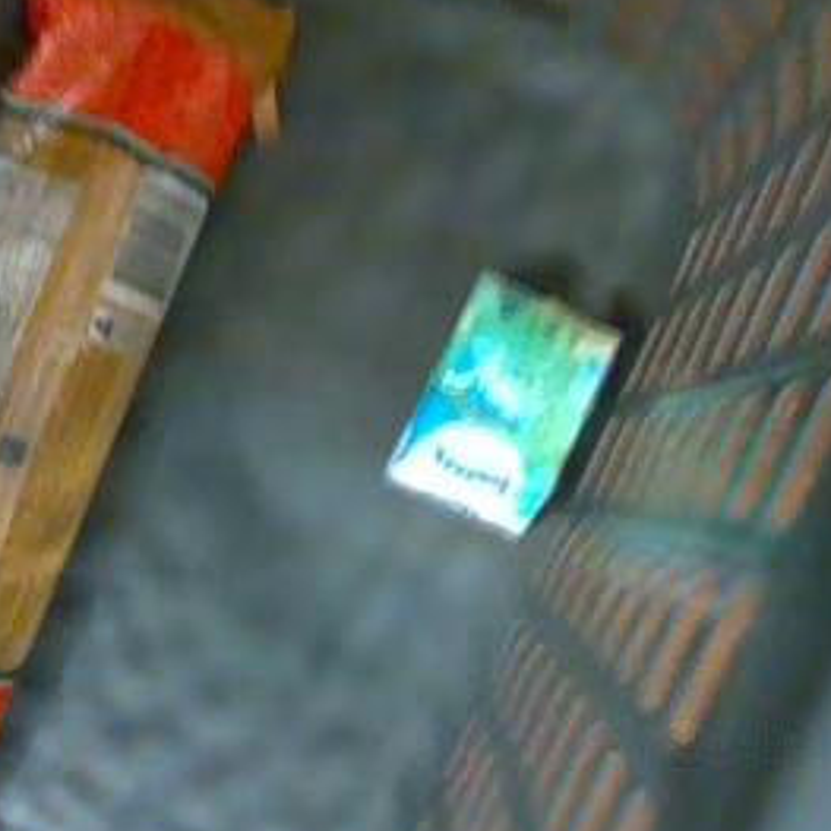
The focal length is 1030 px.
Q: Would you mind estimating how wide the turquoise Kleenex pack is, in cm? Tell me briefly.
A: Approximately 4.9 cm.
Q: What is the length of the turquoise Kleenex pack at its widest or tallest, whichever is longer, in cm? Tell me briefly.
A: I'd say 7.3 cm.
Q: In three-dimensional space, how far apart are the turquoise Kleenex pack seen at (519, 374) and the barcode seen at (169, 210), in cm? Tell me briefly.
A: I'd say 12.5 cm.
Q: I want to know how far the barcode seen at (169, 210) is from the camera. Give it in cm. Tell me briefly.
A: Somewhere near 33.0 cm.
